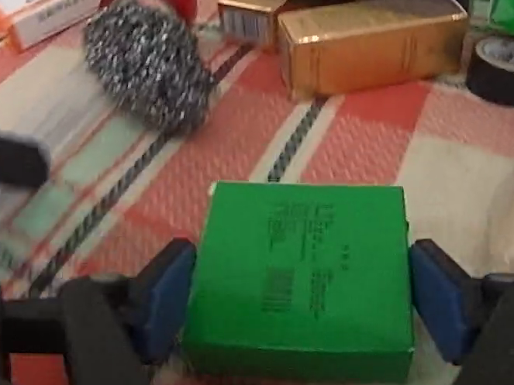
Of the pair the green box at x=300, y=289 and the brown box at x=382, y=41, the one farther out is the brown box.
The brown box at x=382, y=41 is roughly 3.7 cm across.
